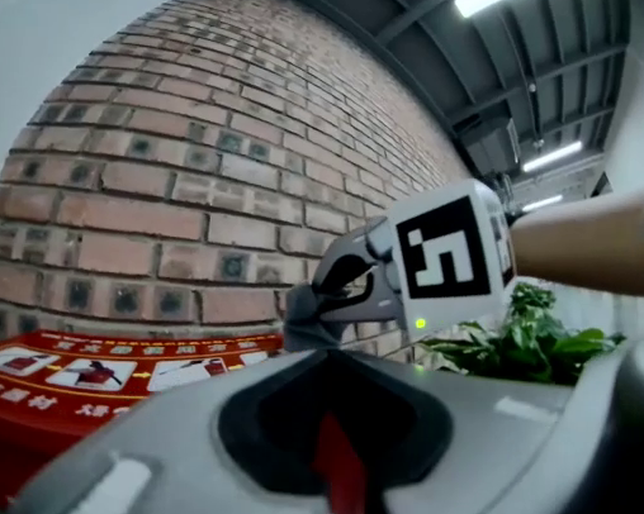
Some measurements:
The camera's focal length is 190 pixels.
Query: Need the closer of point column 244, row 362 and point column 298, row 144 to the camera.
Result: point column 244, row 362
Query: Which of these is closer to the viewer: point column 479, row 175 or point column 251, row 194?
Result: point column 251, row 194
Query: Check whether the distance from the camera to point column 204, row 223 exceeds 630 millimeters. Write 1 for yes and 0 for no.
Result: 0
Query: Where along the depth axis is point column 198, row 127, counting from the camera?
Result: 275 millimeters
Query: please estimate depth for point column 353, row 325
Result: 397 millimeters
